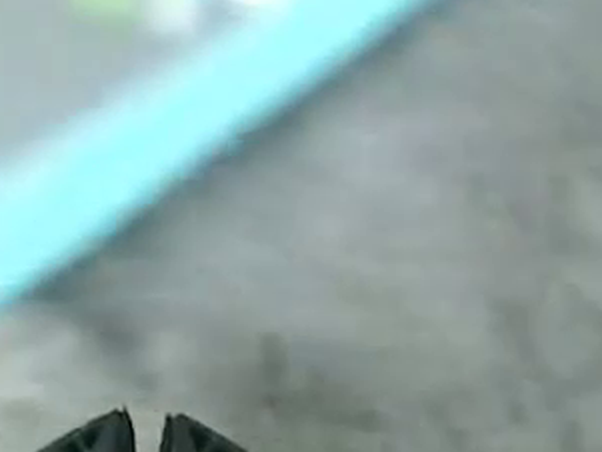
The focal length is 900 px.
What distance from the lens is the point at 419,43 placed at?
0.592 ft

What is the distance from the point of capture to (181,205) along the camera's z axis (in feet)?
0.548

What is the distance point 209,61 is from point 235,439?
71 mm

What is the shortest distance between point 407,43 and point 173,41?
0.149 ft

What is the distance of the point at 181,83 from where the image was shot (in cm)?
16.8

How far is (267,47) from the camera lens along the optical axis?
17.2cm

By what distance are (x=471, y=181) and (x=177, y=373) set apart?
6.9cm

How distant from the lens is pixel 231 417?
0.168 metres

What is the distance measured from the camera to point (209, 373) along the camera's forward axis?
16.7 cm

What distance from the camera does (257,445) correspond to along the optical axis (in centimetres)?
16.9

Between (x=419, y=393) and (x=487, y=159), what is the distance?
0.157 feet

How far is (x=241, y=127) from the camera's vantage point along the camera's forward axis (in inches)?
6.71

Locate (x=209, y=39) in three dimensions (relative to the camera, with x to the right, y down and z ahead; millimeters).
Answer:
(-17, -34, 169)

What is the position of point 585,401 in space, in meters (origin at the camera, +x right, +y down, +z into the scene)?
(0.057, 0.035, 0.186)

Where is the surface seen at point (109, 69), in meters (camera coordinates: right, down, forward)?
(-0.035, -0.029, 0.164)

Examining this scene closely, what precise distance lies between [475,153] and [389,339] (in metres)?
0.040

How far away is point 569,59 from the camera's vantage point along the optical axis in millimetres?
188

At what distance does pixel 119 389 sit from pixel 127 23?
0.220 ft
